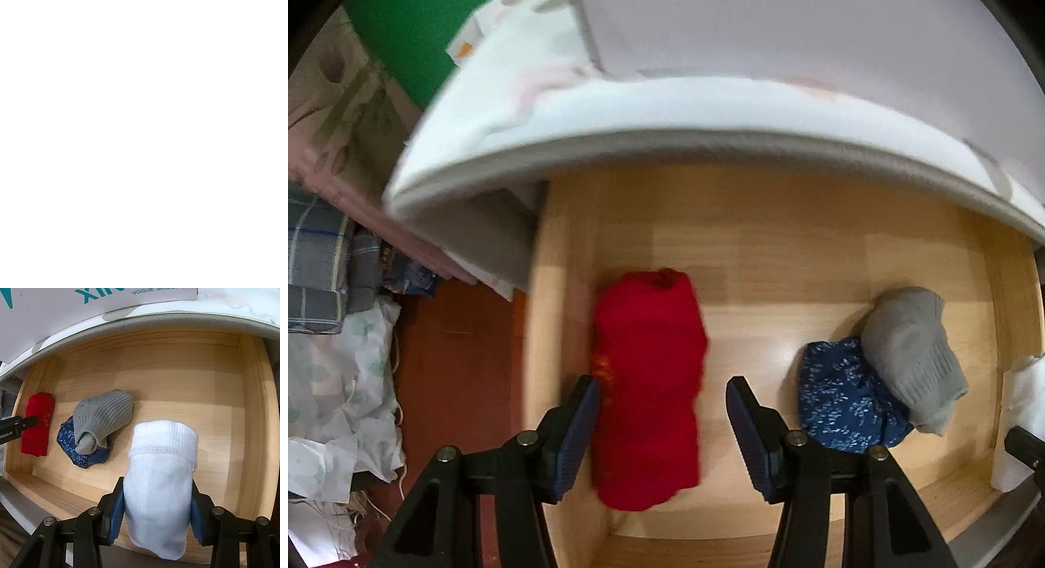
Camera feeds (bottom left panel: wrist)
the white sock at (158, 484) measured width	4.5 centimeters
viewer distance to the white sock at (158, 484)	9.0 centimeters
